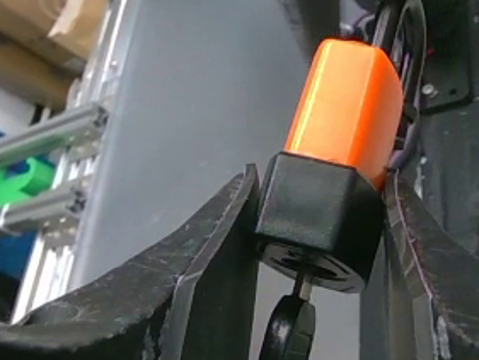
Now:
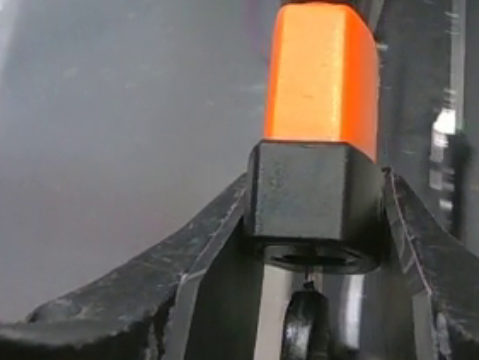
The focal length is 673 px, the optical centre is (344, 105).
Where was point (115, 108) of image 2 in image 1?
hidden
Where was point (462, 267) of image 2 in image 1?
on the gripper
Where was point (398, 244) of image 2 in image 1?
on the gripper
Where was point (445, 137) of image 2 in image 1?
out of view
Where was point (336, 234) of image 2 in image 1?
moved
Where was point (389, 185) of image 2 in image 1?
on the gripper
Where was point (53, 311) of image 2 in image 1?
on the gripper
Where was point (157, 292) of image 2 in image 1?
on the gripper
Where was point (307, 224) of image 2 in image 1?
moved
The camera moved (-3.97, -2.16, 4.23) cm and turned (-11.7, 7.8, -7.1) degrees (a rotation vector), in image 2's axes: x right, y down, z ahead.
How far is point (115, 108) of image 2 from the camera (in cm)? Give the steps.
In image 1: hidden, so can't triangulate
Depth ≈ 61.2 cm
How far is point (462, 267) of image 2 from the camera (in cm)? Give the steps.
In image 1: it moves with the camera, so can't triangulate
Depth ≈ 9.2 cm
